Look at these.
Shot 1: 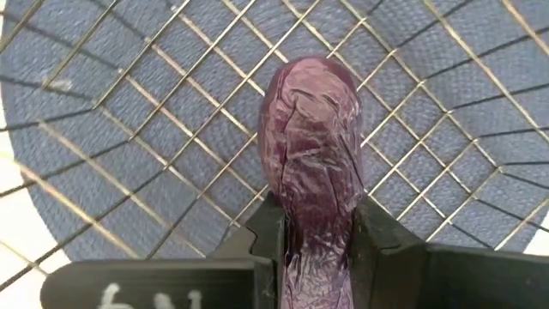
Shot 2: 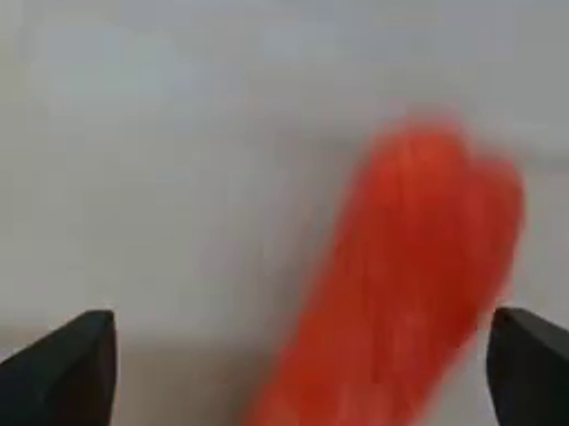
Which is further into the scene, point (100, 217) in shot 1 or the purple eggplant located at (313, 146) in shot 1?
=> Point (100, 217) in shot 1
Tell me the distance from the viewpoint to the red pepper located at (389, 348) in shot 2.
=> About 5.4 in
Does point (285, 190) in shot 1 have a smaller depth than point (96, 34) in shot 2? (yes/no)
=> Yes
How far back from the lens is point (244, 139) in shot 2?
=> About 5.7 in
